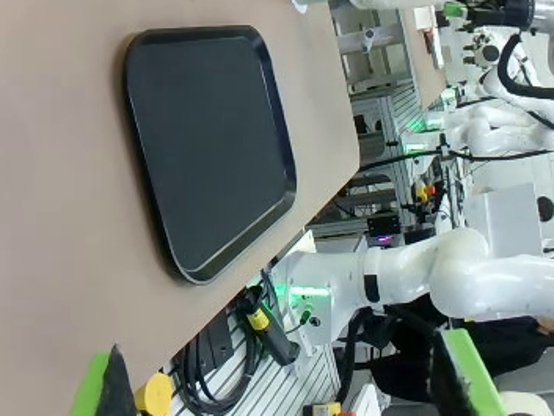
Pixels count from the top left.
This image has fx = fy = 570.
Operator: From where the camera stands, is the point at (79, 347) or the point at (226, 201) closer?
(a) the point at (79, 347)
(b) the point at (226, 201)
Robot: a
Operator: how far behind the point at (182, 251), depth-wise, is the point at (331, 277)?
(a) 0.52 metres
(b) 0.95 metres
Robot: a
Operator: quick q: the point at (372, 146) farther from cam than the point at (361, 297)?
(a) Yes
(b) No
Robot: a
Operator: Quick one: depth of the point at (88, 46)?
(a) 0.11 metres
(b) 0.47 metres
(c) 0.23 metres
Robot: b
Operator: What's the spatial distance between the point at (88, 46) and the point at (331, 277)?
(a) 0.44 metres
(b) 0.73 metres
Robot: b
